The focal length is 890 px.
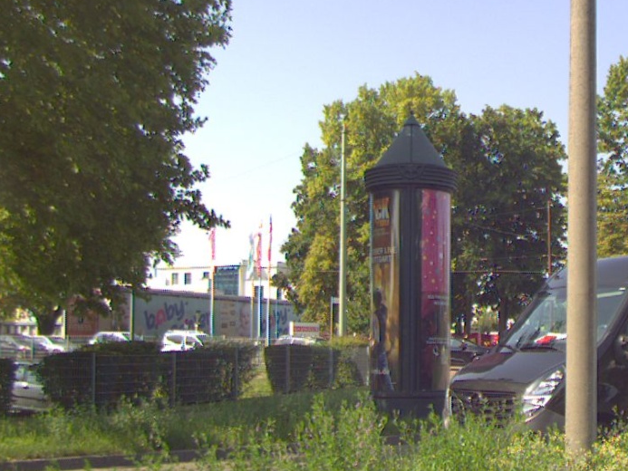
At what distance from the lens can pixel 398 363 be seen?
1535 cm

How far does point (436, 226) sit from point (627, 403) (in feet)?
29.2

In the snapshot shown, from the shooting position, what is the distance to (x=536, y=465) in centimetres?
454

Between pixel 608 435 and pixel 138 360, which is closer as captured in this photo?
pixel 608 435

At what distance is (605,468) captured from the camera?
5.76 meters

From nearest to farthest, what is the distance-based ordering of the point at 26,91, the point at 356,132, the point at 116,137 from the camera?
the point at 26,91, the point at 116,137, the point at 356,132

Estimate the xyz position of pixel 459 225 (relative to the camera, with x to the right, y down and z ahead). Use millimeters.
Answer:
(12286, -900, 74036)

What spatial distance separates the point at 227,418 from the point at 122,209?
7.12 meters

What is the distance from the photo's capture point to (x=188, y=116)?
67.5ft

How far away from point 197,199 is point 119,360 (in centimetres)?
522

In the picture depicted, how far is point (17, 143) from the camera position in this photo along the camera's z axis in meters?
18.5

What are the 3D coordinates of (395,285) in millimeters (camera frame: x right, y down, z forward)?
(1439, 831, 15480)

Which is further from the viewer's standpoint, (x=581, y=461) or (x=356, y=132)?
(x=356, y=132)

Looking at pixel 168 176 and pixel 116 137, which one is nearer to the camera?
pixel 116 137

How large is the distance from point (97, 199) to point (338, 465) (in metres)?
15.8

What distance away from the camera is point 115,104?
50.4 ft

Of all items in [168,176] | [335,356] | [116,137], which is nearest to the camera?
[116,137]

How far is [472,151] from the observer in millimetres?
73978

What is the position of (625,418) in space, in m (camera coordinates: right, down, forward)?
(2.55, 1.43, 6.95)

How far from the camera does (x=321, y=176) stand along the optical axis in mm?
76439

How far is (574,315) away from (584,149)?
1.14 m

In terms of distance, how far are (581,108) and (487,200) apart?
67.5 metres

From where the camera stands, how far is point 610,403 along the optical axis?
289 inches
